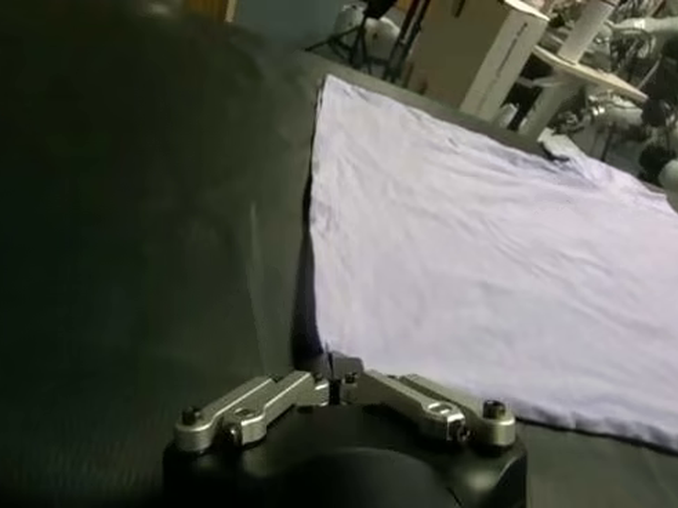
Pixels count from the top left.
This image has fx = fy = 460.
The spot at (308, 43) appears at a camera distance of 345.1 centimetres.
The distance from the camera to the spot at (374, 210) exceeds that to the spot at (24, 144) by 9.1 centimetres.
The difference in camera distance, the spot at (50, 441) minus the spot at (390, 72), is -307.8 centimetres.
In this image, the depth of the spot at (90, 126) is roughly 31.1 centimetres.
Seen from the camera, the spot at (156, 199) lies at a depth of 28.0 centimetres.
